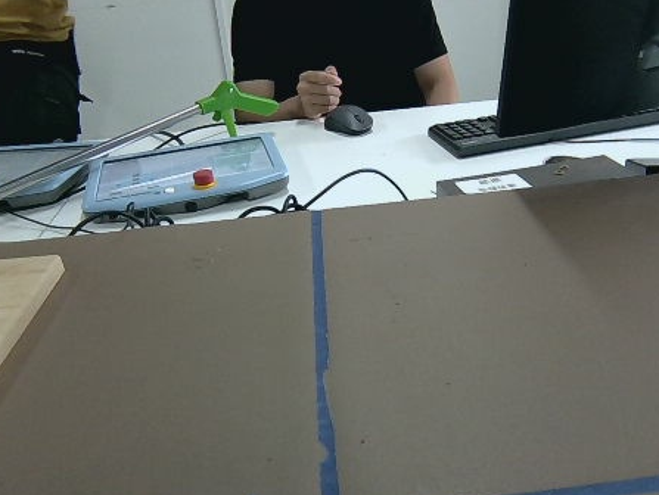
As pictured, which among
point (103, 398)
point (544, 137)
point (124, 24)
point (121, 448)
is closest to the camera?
point (121, 448)

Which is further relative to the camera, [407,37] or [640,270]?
[407,37]

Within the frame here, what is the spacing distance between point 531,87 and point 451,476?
0.486 m

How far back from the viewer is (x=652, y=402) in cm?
40.4

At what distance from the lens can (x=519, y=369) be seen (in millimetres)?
446

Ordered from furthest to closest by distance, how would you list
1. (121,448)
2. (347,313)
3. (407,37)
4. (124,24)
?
(124,24), (407,37), (347,313), (121,448)

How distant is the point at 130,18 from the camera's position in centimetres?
242.5

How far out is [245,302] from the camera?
21.85 inches

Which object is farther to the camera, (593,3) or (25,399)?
(593,3)

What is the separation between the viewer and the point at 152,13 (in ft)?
7.950

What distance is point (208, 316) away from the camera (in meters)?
0.542

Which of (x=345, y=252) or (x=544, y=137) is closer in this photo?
(x=345, y=252)

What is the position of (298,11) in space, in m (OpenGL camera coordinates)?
(-0.069, 0.529, -1.534)

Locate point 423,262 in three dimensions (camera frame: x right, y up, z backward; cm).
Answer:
(8.1, -1.3, -58.4)

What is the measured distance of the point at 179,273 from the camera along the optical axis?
610 millimetres

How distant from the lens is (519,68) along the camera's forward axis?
707 mm

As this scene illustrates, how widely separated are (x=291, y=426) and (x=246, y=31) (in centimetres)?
131.2

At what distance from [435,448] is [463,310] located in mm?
147

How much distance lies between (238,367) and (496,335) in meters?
0.184

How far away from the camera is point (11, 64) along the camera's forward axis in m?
1.585

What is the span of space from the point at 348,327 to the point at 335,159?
0.656 meters

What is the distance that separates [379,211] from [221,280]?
0.184 m

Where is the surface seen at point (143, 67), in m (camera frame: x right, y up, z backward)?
(-0.669, 0.652, -2.502)
